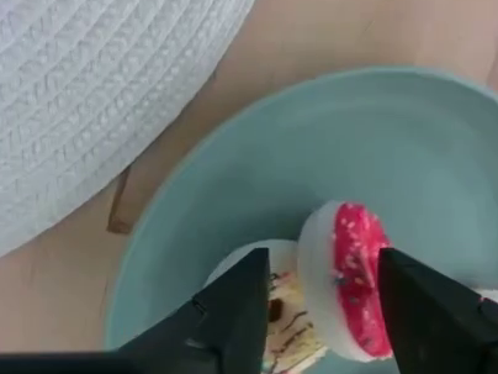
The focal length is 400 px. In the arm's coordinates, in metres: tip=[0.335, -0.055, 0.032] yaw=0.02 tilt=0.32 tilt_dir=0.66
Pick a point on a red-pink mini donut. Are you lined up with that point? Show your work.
Red-pink mini donut: at (351, 277)
Where the gripper would land: (327, 268)
Offset right in the picture ≈ 0.006 m
Offset up in the picture ≈ -0.002 m
Picture right, in the arm's axes = (cos(yaw), sin(yaw)) = (cos(0.02), sin(0.02)) = (1.000, 0.020)
Picture up, in the arm's axes = (-sin(yaw), cos(yaw)) = (-0.020, 1.000)
Move = offset right · picture right + offset up · picture up = 0.006 · (1.000, 0.020) + (-0.002) · (-0.020, 1.000) = (0.006, -0.002) m
New position = tip + move = (0.335, -0.055) + (0.006, -0.002) = (0.341, -0.057) m
Length of the move = √(0.006² + (-0.002)²) = 0.006 m
Lined up (within 0.02 m)? 0.006 < 0.02, so yes
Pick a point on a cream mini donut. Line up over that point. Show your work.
Cream mini donut: at (284, 315)
Where the gripper would land: (327, 268)
Offset right in the picture ≈ -0.009 m
Offset up in the picture ≈ -0.020 m
Picture right, in the arm's axes = (cos(yaw), sin(yaw)) = (cos(0.02), sin(0.02)) = (1.000, 0.020)
Picture up, in the arm's axes = (-sin(yaw), cos(yaw)) = (-0.020, 1.000)
Move = offset right · picture right + offset up · picture up = -0.009 · (1.000, 0.020) + (-0.020) · (-0.020, 1.000) = (-0.009, -0.020) m
New position = tip + move = (0.335, -0.055) + (-0.009, -0.020) = (0.326, -0.075) m
Length of the move = √((-0.009)² + (-0.020)²) = 0.022 m
Lined up already (within 0.02 m)? 0.022 ≥ 0.02, so no
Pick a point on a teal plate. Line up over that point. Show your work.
Teal plate: at (444, 154)
Where the gripper would land: (327, 268)
Offset right in the picture ≈ 0.055 m
Offset up in the picture ≈ 0.030 m
Picture right, in the arm's axes = (cos(yaw), sin(yaw)) = (cos(0.02), sin(0.02)) = (1.000, 0.020)
Picture up, in the arm's axes = (-sin(yaw), cos(yaw)) = (-0.020, 1.000)
Move = offset right · picture right + offset up · picture up = 0.055 · (1.000, 0.020) + 0.030 · (-0.020, 1.000) = (0.054, 0.031) m
New position = tip + move = (0.335, -0.055) + (0.054, 0.031) = (0.389, -0.024) m
Length of the move = √(0.054² + 0.031²) = 0.062 m
Lined up already (within 0.02 m)? 0.062 ≥ 0.02, so no
